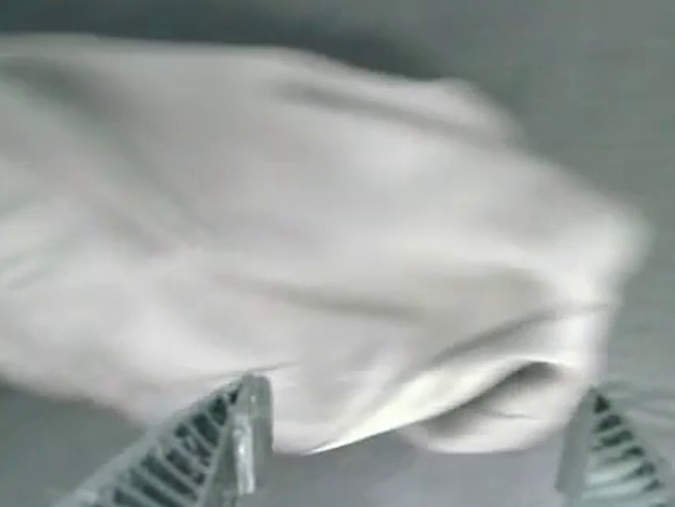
estimated depth of the spot at 569,28 (cm):
24.8
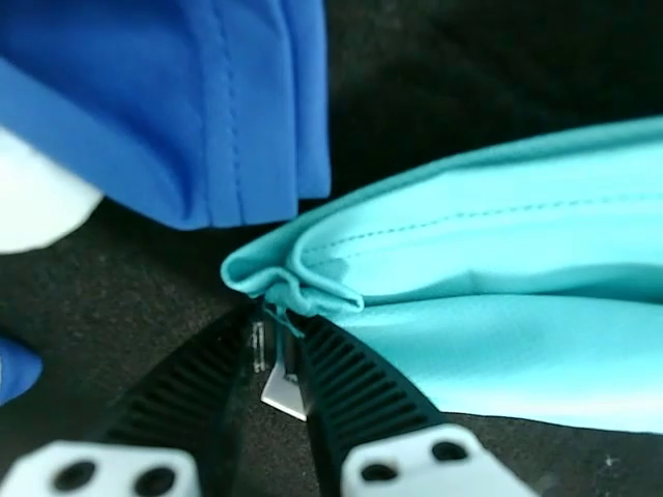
estimated depth of the spot at 276,295 (cm):
13.0
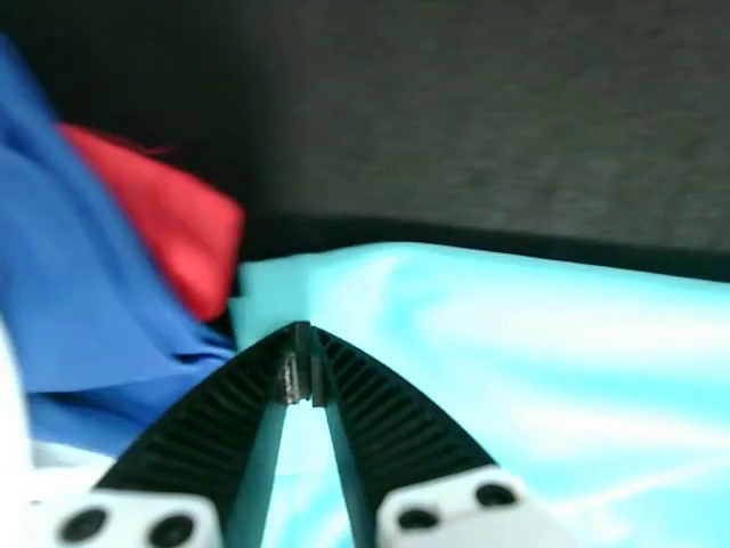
estimated depth of the teal shirt at pixel 513,367 (cm):
14.7
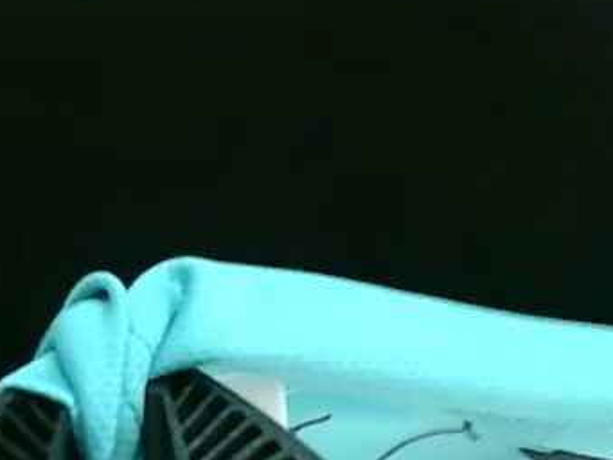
estimated depth of the spot at 558,250 (cm):
28.9
